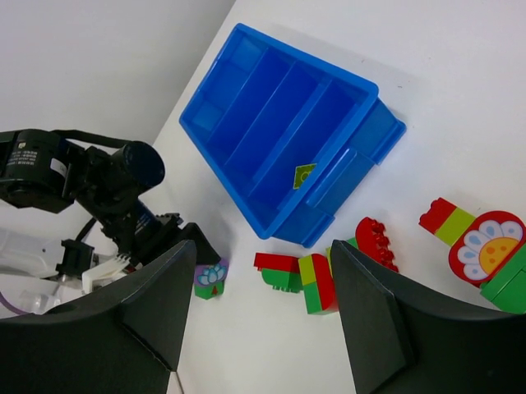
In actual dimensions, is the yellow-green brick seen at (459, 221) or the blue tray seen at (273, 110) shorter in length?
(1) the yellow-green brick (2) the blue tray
1
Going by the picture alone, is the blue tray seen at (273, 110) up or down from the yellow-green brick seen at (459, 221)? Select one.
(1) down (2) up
2
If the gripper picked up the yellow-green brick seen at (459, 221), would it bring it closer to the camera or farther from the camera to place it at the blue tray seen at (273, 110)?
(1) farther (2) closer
1
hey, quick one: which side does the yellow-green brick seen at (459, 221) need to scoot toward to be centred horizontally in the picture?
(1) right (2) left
2
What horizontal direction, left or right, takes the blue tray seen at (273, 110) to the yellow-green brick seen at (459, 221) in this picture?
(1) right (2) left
1
